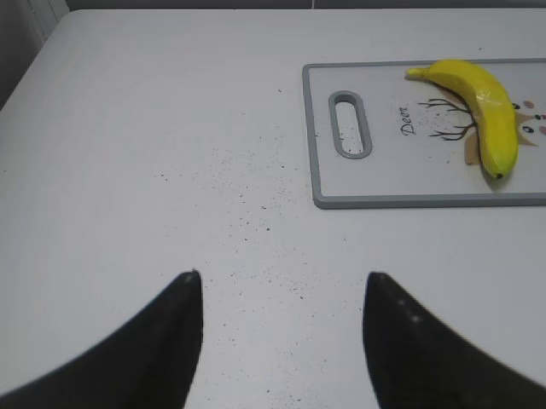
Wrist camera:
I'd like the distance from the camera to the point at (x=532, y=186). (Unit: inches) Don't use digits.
sixteen inches
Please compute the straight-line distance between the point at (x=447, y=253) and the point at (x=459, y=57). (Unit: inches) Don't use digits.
twelve inches
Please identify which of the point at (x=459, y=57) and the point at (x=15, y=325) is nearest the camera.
the point at (x=15, y=325)
